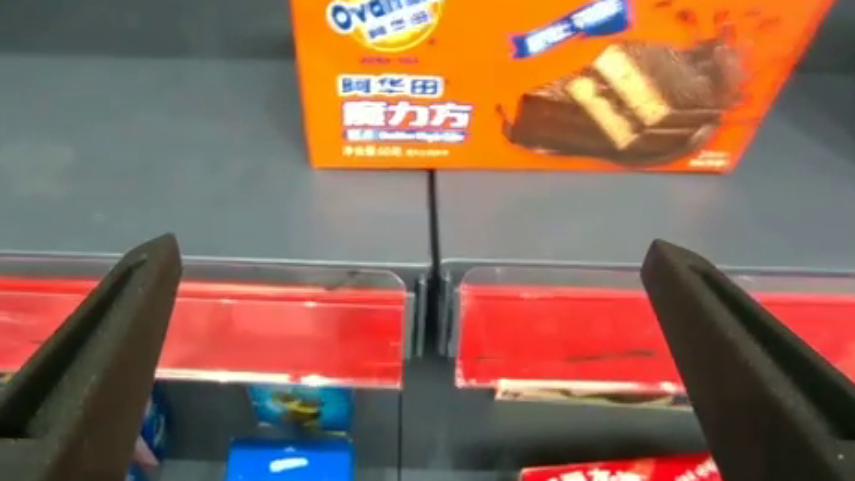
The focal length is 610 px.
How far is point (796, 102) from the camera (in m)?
0.31
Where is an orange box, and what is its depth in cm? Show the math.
Position in the image: (530, 54)
Endpoints: (298, 57), (798, 57)
Apparent span = 798 - 298 = 500 px
Actual span ≈ 19.3 cm
Depth = focal length * actual span / apparent span = 610 * 19.3 / 500 = 23.5 cm
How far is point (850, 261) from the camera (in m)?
0.24
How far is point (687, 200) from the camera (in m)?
0.27
